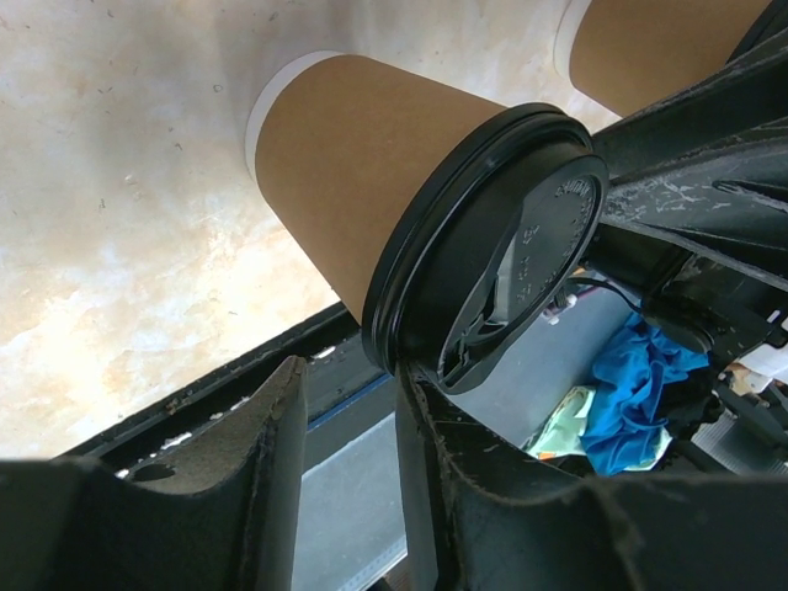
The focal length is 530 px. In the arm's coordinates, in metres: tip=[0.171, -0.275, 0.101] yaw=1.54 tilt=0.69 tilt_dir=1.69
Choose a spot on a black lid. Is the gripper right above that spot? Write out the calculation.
Black lid: pixel (505, 206)
Where the gripper would land: (200, 218)
Gap right in the image ≈ 0.033 m
Gap up in the image ≈ 0.048 m
Image right, in the arm's axes = (cos(yaw), sin(yaw)) = (cos(1.54), sin(1.54)) = (0.031, 1.000)
Image up, in the arm's axes = (-sin(yaw), cos(yaw)) = (-1.000, 0.031)
Move = gap right × image right + gap up × image up = 0.033 × (0.031, 1.000) + 0.048 × (-1.000, 0.031) = (-0.047, 0.034) m
New position = tip + move = (0.171, -0.275) + (-0.047, 0.034) = (0.124, -0.241) m
Distance to move = √((-0.047)² + 0.034²) = 0.058 m
Lined up (within 0.02 m)? 0.058 ≥ 0.02, so no
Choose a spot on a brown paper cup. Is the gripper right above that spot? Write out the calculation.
Brown paper cup: pixel (639, 48)
Where the gripper would land: (200, 218)
Gap right in the image ≈ 0.196 m
Gap up in the image ≈ 0.033 m
Image right, in the arm's axes = (cos(yaw), sin(yaw)) = (cos(1.54), sin(1.54)) = (0.031, 1.000)
Image up, in the arm's axes = (-sin(yaw), cos(yaw)) = (-1.000, 0.031)
Move = gap right × image right + gap up × image up = 0.196 × (0.031, 1.000) + 0.033 × (-1.000, 0.031) = (-0.027, 0.197) m
New position = tip + move = (0.171, -0.275) + (-0.027, 0.197) = (0.144, -0.078) m
Distance to move = √((-0.027)² + 0.197²) = 0.199 m
Lined up (within 0.02 m)? 0.199 ≥ 0.02, so no
